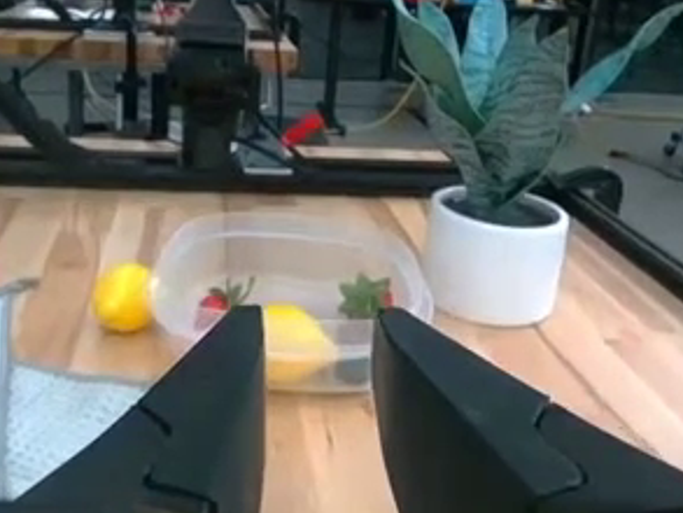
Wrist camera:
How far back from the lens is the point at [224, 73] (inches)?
Roughly 27.4in.
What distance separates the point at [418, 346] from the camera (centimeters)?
Roughly 9.4cm.
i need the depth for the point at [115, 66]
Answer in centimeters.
Roughly 170.2cm.
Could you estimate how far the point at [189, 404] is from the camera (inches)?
Roughly 2.9in.
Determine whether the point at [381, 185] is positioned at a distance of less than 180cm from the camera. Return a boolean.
True
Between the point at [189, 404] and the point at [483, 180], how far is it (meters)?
Roughly 0.477m.
